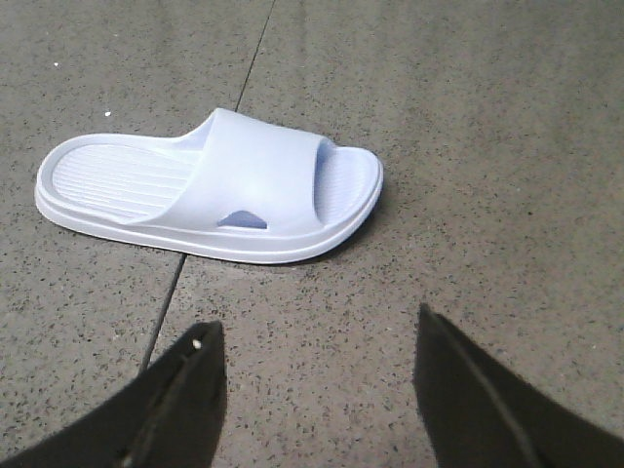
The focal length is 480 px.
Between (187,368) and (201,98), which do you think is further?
(201,98)

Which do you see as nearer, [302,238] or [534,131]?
[302,238]

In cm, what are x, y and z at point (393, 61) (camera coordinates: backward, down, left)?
(-48.7, -16.2, -8.5)

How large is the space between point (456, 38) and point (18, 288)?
1.542 ft

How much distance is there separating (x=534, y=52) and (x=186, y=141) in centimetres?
37.5

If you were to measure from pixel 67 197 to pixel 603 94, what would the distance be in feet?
1.524

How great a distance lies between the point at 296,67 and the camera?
0.478 m

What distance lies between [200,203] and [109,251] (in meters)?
0.078

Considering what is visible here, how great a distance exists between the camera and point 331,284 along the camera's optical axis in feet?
0.999

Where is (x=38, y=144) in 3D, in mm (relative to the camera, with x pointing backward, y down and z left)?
(-394, -63, 220)

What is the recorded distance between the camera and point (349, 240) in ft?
1.082

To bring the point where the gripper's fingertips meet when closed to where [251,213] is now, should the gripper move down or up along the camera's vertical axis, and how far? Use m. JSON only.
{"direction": "up", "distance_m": 0.038}

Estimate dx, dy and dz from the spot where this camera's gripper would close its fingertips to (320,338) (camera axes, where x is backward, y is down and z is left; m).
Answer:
(-0.162, 0.035, -0.004)

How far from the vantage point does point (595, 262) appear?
318 mm

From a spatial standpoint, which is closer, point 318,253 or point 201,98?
point 318,253

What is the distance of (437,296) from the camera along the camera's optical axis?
0.298 metres

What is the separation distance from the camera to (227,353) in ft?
0.890

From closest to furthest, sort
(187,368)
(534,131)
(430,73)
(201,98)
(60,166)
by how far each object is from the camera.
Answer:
(187,368) < (60,166) < (534,131) < (201,98) < (430,73)

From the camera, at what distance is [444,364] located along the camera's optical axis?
9.4cm

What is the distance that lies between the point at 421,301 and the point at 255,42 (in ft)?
1.130

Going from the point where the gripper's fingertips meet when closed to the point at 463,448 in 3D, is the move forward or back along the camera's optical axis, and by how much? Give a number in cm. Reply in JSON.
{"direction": "back", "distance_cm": 3.1}

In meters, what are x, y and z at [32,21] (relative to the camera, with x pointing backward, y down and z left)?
(-0.537, -0.223, 0.307)

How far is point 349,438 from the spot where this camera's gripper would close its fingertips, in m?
0.148

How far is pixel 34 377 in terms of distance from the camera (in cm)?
26.1

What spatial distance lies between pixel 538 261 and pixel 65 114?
39.6 centimetres

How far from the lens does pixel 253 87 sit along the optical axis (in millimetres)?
454

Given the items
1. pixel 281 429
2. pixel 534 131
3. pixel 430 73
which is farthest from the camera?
pixel 430 73
